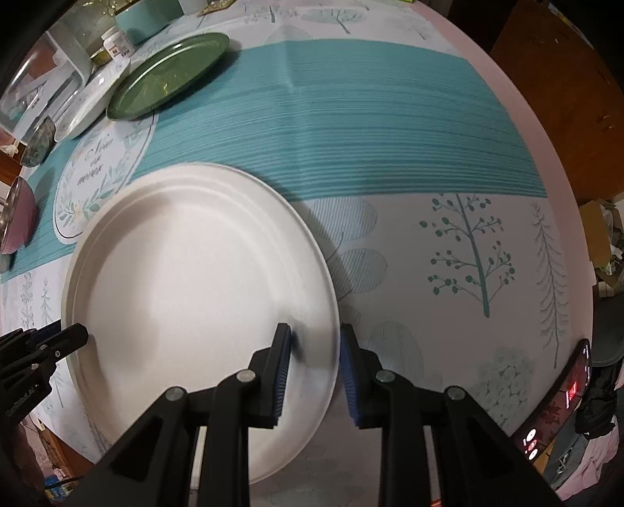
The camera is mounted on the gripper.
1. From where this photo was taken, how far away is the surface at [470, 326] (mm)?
That's 134 millimetres.
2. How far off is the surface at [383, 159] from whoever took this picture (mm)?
Maybe 154 millimetres.
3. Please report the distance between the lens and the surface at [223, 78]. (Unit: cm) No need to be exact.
Its depth is about 18 centimetres.
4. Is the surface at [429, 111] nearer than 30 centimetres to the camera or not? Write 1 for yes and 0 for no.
1
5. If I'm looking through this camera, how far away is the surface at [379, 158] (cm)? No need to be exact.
I'd estimate 15 centimetres.
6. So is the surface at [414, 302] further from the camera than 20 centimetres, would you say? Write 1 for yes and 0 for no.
0
